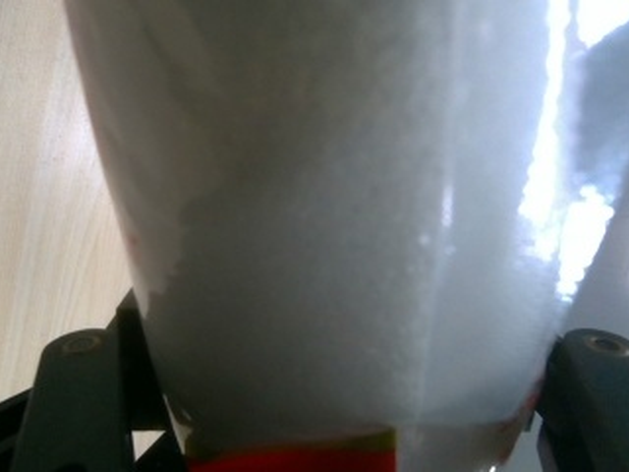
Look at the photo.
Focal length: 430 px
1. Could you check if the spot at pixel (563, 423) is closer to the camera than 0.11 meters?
yes
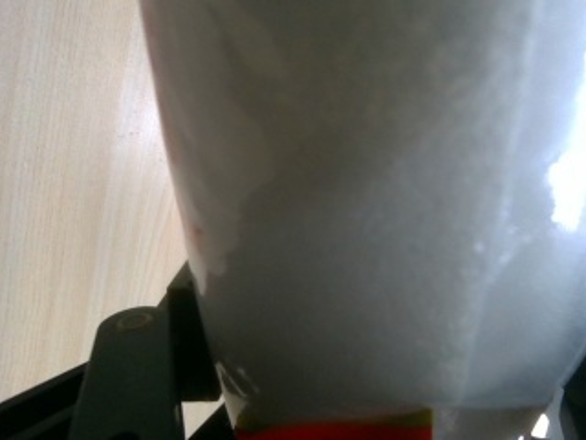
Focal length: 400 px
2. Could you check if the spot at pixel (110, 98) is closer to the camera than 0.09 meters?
no
